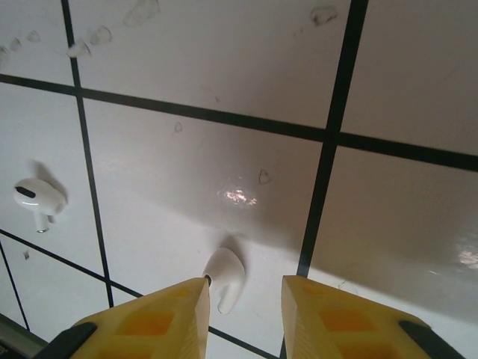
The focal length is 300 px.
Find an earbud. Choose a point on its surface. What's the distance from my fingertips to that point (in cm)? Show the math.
Where the fingertips would meet: pixel (245, 291), depth ≈ 9.3 cm
Earbud: pixel (33, 194), depth ≈ 13.9 cm
Forward = object depth - fingertip depth = 13.9 - 9.3 = 4.6 cm
Right of the fingertips ≈ -9.9 cm
Down from the fingertips ≈ -2.9 cm
Straight-line distance = sqrt(forward^2 + right^2 + down^2) = sqrt(4.6^2 + (-9.9)^2 + (-2.9)^2) = 11.3 cm
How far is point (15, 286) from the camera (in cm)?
21.5
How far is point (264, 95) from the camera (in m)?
0.087
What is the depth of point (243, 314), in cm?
12.5
